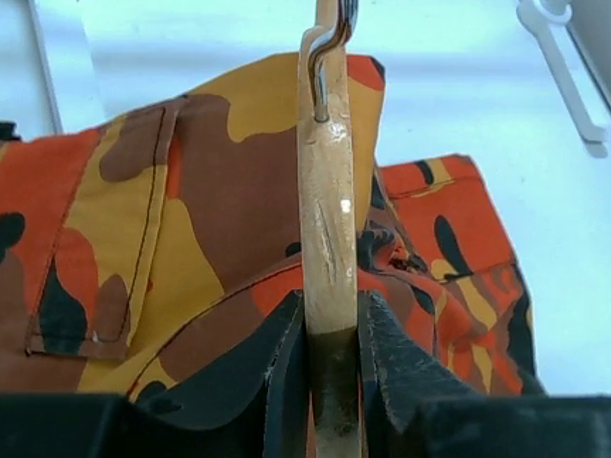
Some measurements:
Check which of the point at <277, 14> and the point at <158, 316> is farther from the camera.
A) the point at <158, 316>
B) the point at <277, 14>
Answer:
B
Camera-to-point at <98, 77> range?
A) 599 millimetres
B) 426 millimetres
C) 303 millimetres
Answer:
B
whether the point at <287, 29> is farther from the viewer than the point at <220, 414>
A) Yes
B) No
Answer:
A
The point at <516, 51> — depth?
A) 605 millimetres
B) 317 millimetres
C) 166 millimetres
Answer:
A
